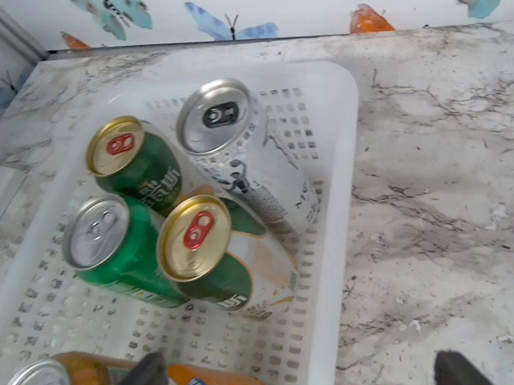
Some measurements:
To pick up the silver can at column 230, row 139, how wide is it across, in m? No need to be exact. About 0.05 meters, judging by the image.
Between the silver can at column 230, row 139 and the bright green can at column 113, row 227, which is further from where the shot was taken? The bright green can is the farther one.
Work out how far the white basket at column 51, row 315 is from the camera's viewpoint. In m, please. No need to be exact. The camera is 0.28 meters from the white basket at column 51, row 315.
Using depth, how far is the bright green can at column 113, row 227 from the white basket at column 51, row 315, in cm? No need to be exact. I get 11 centimeters.
